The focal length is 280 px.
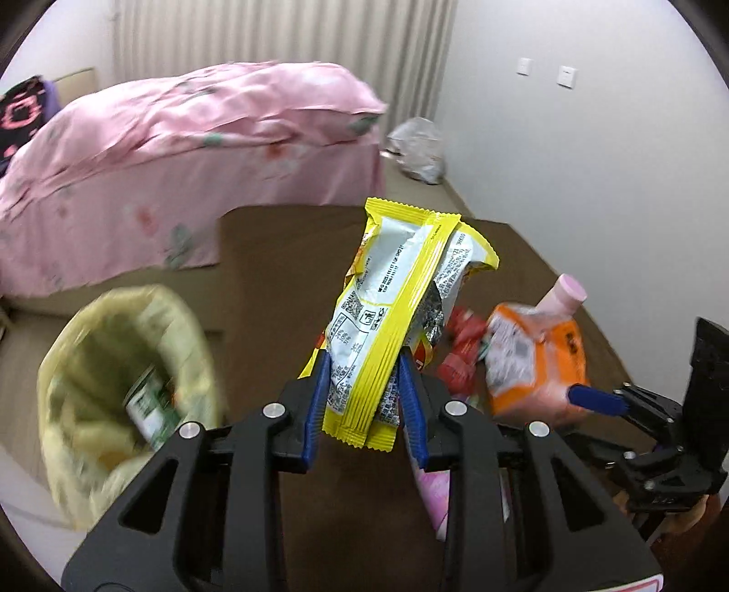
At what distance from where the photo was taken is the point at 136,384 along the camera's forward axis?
269 millimetres

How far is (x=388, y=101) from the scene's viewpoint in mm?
1811

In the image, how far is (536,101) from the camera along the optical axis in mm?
803

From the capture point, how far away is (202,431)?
6.2 cm

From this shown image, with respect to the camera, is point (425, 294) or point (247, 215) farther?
point (247, 215)

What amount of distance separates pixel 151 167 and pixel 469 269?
1.801ft

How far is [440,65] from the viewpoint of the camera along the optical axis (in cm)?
157.7

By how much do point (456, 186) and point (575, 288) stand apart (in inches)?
59.40

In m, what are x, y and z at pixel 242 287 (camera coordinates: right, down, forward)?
(-0.121, -0.004, 0.268)

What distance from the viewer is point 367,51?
149.7 centimetres

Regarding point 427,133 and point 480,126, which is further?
point 427,133

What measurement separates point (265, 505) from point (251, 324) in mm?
212

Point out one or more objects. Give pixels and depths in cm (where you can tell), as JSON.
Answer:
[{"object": "yellow snack wrapper", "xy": [401, 296], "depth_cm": 12.2}, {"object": "crumpled clear plastic bag", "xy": [419, 150]}, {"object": "pale yellow bag", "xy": [123, 383]}, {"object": "pink quilt", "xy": [182, 150], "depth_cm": 36.9}, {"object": "orange packet", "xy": [533, 360], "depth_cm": 26.1}, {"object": "brown table", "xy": [283, 273], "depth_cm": 29.2}]

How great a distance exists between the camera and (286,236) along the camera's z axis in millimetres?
341

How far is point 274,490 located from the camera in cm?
5.1

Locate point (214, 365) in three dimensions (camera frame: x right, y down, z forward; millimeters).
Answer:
(-125, 64, 211)

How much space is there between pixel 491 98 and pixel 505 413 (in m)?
1.564

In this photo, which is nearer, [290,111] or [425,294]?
[425,294]
